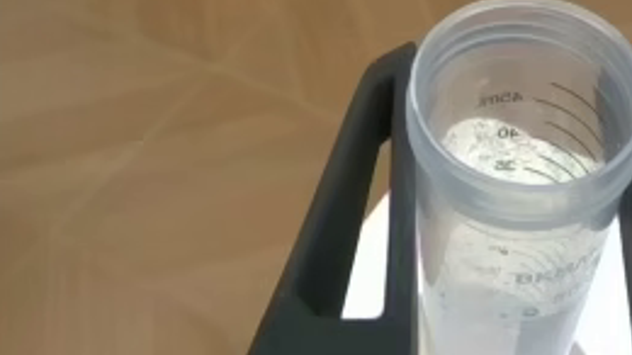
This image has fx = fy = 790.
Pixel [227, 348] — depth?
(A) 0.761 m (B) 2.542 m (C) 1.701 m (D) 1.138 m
(D)
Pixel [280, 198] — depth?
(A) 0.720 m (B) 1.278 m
(B)
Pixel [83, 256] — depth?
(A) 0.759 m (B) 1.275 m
(B)
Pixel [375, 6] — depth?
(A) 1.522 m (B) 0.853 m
(A)
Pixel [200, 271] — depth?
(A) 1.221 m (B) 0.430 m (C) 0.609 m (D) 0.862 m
(A)
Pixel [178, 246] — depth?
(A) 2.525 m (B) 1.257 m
(B)
